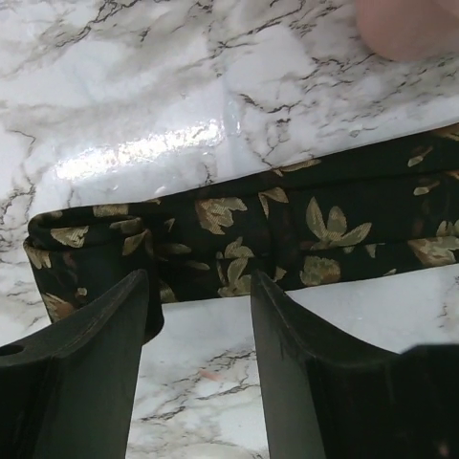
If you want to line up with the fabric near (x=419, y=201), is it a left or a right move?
The fabric near (x=419, y=201)? right.

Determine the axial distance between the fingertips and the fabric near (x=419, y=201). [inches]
1.9 inches.

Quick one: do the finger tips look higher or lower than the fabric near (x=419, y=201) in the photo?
In the photo, the finger tips appear lower than the fabric near (x=419, y=201).

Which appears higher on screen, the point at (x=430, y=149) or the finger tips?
In the picture, the point at (x=430, y=149) appears higher than the finger tips.

